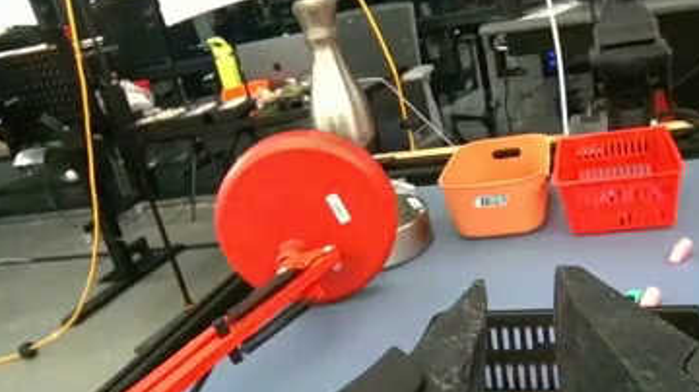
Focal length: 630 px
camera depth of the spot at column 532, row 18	1.076 metres
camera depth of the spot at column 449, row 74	3.262 metres
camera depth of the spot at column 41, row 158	2.349 metres
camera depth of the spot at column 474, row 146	0.710 metres
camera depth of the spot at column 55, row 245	3.799 metres
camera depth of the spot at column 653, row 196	0.512 metres
